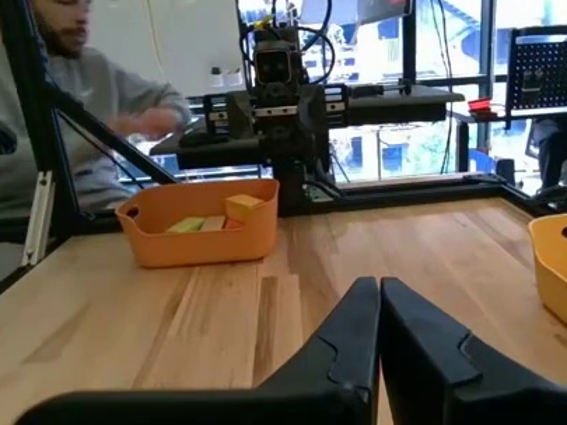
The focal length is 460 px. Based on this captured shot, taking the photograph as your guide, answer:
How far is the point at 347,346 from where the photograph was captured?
0.070 metres

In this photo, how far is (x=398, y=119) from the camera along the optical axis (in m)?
1.104

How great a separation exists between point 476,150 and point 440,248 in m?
2.521

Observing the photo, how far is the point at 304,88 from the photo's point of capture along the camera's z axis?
583mm

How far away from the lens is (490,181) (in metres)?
0.790

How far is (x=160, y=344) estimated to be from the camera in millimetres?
445

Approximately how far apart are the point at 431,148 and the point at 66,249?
122.32 inches

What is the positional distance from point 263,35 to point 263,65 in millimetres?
69

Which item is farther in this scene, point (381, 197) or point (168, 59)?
point (168, 59)

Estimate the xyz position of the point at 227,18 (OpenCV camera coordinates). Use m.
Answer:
(-0.353, -1.264, 3.052)

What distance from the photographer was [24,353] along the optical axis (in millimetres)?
458

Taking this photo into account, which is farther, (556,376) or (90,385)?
(90,385)

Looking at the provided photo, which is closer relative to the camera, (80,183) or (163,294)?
(163,294)

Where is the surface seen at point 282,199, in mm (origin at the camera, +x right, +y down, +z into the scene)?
(1, -22, 767)

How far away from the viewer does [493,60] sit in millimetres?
3478

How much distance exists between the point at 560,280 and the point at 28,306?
0.560 metres

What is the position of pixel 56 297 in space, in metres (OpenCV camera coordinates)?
(-0.262, 0.099, 0.567)

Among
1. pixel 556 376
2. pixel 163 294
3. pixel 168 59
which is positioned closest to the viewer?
pixel 556 376

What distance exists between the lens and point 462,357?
64mm

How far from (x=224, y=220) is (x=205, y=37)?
8.828ft

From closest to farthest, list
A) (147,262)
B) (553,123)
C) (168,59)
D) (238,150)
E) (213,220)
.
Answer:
(147,262) → (213,220) → (238,150) → (553,123) → (168,59)

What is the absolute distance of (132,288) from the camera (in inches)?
22.44

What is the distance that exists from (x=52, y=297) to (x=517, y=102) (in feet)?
7.373
